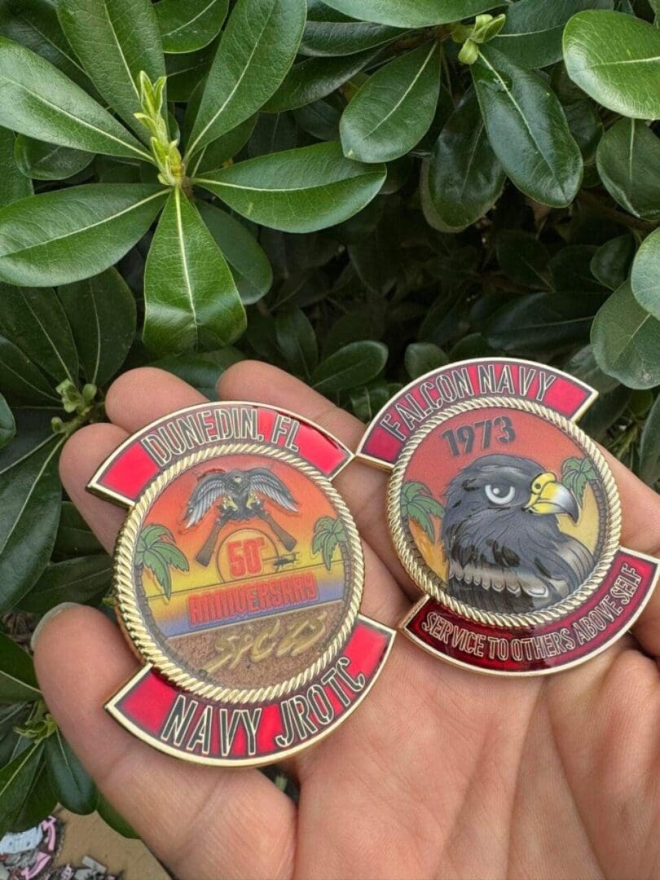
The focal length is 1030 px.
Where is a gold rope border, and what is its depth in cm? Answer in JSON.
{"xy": [138, 616], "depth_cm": 16.0}
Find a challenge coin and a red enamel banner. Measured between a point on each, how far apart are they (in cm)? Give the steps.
Challenge coin: at (237, 585), depth ≈ 16.6 cm
Red enamel banner: at (253, 721), depth ≈ 15.9 cm
Difference in the image plane ≈ 2.0 cm
Depth difference = 16.6 - 15.9 = 0.7 cm
Distance = sqrt(difference in the image plane^2 + depth difference^2) = sqrt(2.0^2 + 0.7^2) = 2.1 cm
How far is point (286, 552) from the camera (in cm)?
17.0
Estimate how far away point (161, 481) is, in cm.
16.8
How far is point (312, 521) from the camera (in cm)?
17.3
